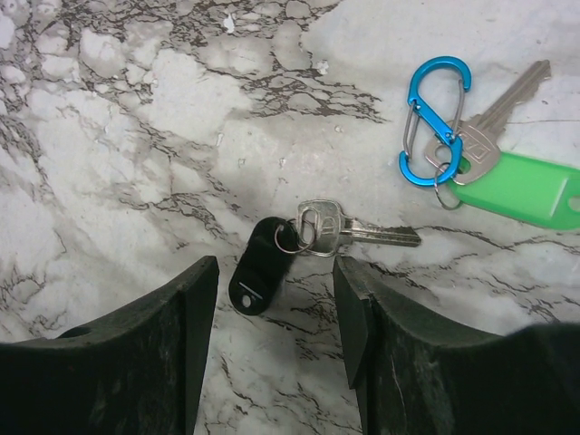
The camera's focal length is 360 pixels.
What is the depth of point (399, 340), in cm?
6.9
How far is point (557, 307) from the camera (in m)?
0.126
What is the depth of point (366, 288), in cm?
10.5
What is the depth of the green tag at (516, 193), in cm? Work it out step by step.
Physical size ≈ 2.2 cm
Edge pixels: (511, 217), (525, 157)
Apparent size = sqrt((525 - 511)^2 + (217 - 157)^2) = 62 px
Distance from the camera = focal length * physical size / apparent size = 360 * 2.2 / 62 = 12.8 cm
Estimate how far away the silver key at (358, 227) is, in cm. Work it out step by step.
Physical size ≈ 4.8 cm
Edge pixels: (297, 227), (410, 227)
Apparent size = 410 - 297 = 113 px
Distance from the camera = focal length * physical size / apparent size = 360 * 4.8 / 113 = 15.3 cm
